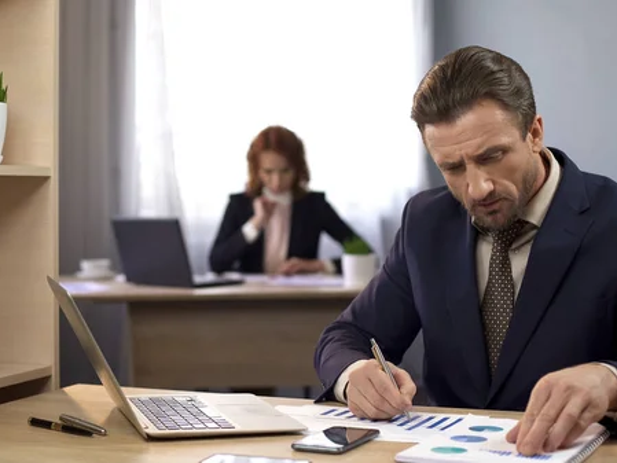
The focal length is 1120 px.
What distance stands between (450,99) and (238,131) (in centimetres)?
425

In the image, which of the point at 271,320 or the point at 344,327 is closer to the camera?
the point at 344,327

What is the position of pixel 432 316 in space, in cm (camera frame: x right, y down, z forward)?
(24, 16, 216)

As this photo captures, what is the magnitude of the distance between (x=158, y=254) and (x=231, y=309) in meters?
0.39

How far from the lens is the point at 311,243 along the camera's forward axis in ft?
18.5

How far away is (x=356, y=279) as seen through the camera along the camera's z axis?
4633 millimetres

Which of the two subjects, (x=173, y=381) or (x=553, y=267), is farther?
(x=173, y=381)

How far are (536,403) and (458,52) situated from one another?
2.29 feet

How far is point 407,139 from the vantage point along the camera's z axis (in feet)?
20.3

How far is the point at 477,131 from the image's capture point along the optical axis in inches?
75.9

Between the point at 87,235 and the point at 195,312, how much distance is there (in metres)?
1.90

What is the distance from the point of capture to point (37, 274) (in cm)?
221

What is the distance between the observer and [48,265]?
220 centimetres

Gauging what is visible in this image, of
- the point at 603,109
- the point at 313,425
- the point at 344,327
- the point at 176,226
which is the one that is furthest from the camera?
the point at 603,109

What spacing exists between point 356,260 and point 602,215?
8.61ft

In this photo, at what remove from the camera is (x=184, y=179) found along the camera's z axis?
6.15 metres

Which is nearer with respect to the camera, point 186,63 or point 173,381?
point 173,381

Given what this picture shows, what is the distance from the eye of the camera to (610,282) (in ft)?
6.58

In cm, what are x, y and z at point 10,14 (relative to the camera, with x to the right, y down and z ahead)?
(-58, -43, 220)

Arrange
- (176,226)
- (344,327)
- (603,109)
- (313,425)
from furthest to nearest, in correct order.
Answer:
(603,109) → (176,226) → (344,327) → (313,425)

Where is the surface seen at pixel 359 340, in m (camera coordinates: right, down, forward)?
(0.10, 0.22, 2.25)

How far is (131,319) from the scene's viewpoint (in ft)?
14.5

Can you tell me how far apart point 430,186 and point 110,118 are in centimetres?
181
